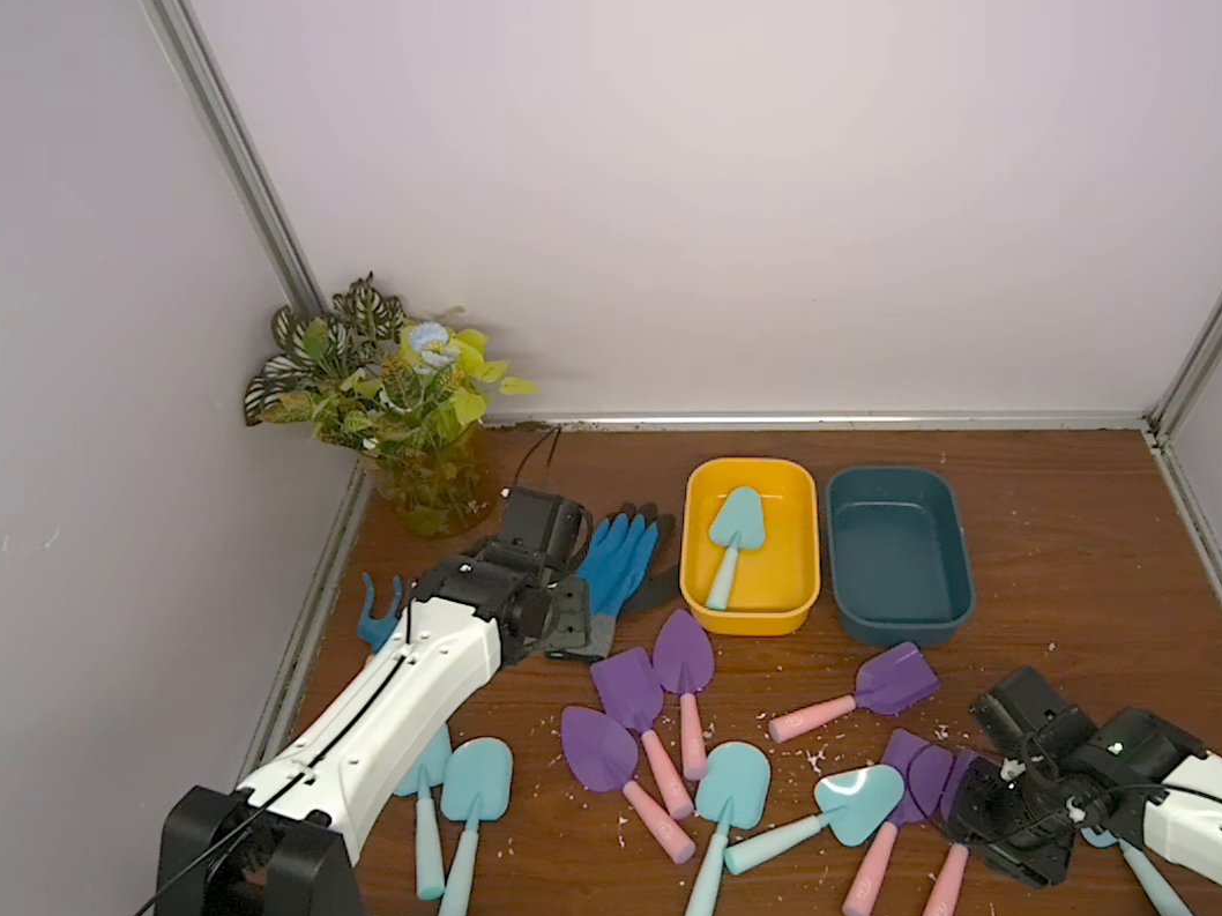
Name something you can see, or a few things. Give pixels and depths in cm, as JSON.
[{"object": "teal plastic storage box", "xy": [895, 537], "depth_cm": 108.9}, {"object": "artificial plant in glass vase", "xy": [403, 388], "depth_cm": 99.6}, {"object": "teal shovel", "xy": [732, 784], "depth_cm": 88.4}, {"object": "teal shovel lying sideways", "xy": [851, 803], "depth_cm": 86.8}]
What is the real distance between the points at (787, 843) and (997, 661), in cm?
34.2
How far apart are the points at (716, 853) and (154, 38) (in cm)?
97.1
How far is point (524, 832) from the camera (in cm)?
86.2
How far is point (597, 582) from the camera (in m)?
1.052
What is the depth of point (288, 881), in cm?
41.0
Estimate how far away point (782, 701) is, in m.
0.952
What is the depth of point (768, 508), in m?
1.118
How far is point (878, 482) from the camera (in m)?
1.077
